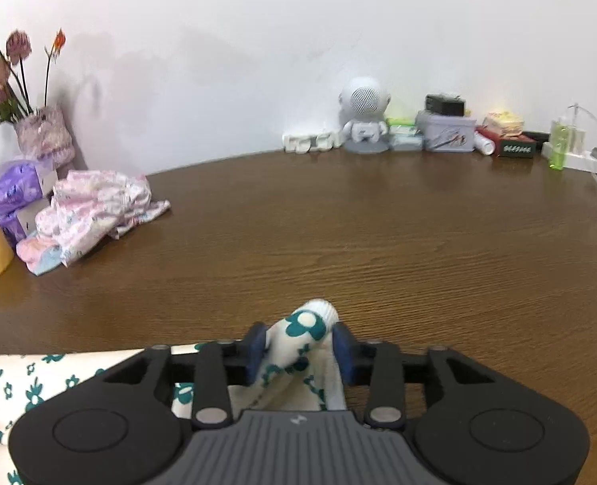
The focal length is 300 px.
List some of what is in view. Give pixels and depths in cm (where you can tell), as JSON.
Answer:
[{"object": "white figurine", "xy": [363, 114], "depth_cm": 46.9}, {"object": "flower vase", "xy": [45, 135]}]

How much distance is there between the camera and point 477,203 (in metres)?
0.318

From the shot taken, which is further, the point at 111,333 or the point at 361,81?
the point at 361,81

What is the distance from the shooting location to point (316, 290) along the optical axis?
0.232m

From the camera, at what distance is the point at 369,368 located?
8.7 centimetres

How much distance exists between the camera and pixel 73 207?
32.0 cm

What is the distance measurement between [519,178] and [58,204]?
0.716 meters

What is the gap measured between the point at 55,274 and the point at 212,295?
0.863 ft

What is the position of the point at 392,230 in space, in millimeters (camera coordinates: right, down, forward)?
(94, -13, 288)

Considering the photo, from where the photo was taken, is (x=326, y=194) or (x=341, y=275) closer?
(x=341, y=275)

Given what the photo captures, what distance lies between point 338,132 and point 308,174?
14.6 centimetres

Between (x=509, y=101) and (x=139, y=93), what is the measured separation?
30.80 inches

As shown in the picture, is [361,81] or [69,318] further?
[361,81]

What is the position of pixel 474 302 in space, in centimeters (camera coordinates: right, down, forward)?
(13.5, 4.4, 19.7)

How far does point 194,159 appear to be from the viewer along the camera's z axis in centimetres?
58.2

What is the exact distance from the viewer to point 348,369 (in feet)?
0.295

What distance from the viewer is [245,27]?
0.435 meters

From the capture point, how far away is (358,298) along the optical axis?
219 millimetres
